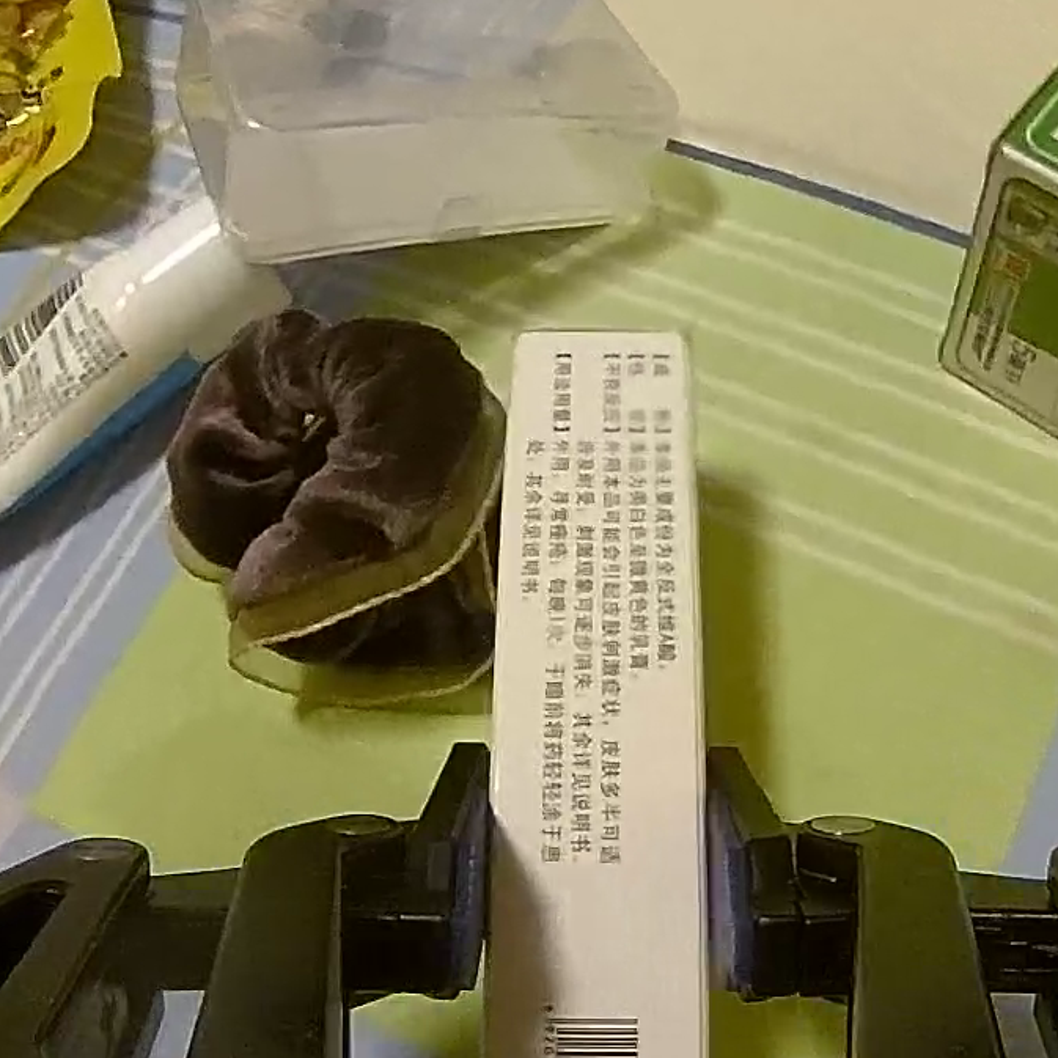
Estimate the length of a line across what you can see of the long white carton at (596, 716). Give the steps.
Physical span ≈ 2.3 cm
Endpoints: (494, 716), (701, 716)
Span in the image = 701 - 494 = 207 px
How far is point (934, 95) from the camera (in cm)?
23.4
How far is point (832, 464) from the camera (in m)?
0.198
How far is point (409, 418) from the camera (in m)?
0.168
